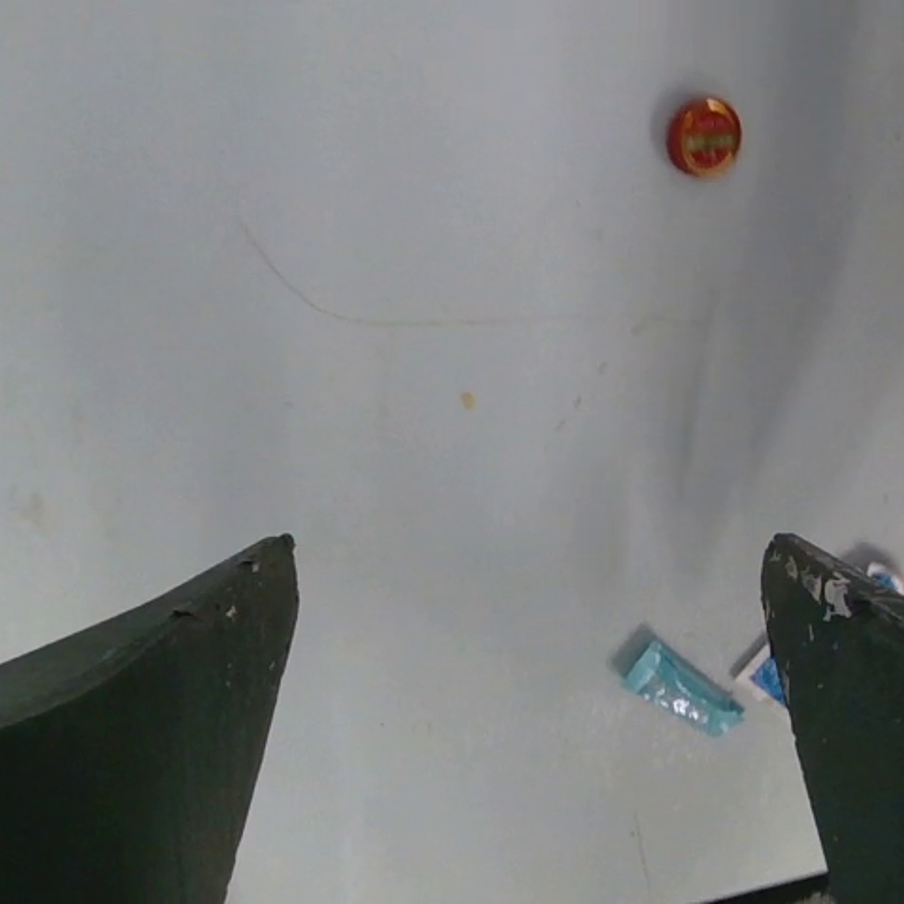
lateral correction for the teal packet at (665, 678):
right
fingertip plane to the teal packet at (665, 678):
0.073 meters
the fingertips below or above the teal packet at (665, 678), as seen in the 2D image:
above
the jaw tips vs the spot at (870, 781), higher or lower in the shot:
higher
